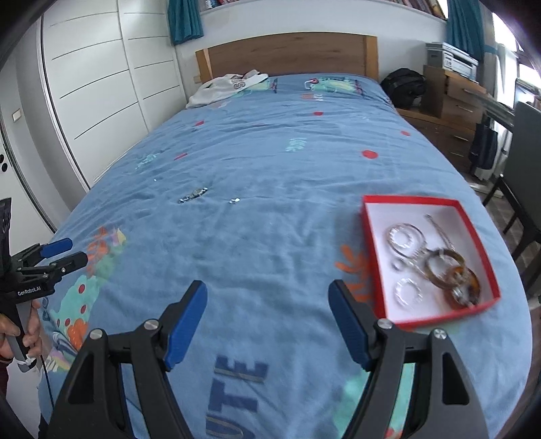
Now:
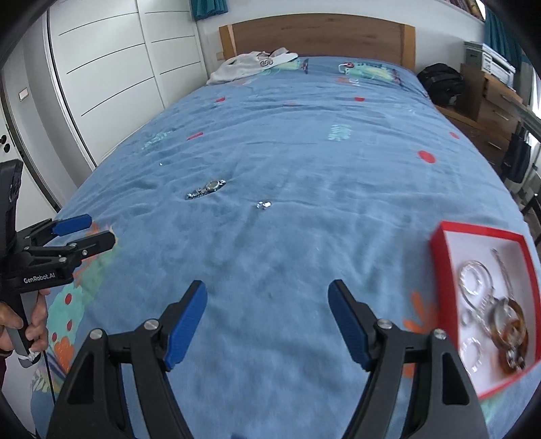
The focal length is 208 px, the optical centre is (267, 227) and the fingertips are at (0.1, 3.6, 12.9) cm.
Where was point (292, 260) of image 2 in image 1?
[253, 231]
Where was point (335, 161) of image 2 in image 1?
[288, 167]
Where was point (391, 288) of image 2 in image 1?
[324, 243]
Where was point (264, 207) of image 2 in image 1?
[235, 202]
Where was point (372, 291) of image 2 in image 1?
[309, 245]
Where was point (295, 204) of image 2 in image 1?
[256, 198]
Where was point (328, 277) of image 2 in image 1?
[278, 239]
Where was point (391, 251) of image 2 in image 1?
[325, 221]
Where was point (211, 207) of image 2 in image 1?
[198, 206]
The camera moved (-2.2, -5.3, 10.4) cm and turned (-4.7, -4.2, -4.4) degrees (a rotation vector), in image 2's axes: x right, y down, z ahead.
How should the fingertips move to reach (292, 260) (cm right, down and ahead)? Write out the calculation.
In image 1: (253, 231)
Lens distortion: small
Corrected for the turn = (253, 231) rotated by (4.7, 4.2, 4.4) degrees = (269, 213)
Disparity in y = 213 − 260 = -47 px
Pixels from centre = 213 − 227 = -14 px
Depth = (focal length × move down − pixels from centre × move ahead) / disparity = (208 × (-5.3) − (-14) × 10.4) / (-47) = (-1102.4 − (-145.6)) / (-47) = -956.8 / (-47) = 20.4 cm
Right of the camera = (x − centre x) × depth / focal length = (292 − 267) × 20.4 / 208 = 2.5 cm
Down from the camera = (y − centre y) × depth / focal length = (260 − 227) × 20.4 / 208 = 3.2 cm
From the fingertips = (right, down, depth) − fingertips = (2.5, 3.2, 20.4) − (0.1, 3.6, 12.9) = (2.4, -0.4, 7.5) cm
Between the fingers? no
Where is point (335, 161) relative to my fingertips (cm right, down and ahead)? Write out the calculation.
In image 1: (288, 167)
Lens distortion: too large to triangulate
Depth ≈ 31.7 cm
Right of the camera ≈ 11.1 cm
Down from the camera ≈ -10.8 cm
From the fingertips = (right, down, depth) − fingertips = (11.1, -10.8, 31.7) − (0.1, 3.6, 12.9) = (11.0, -14.4, 18.8) cm
Between the fingers? no
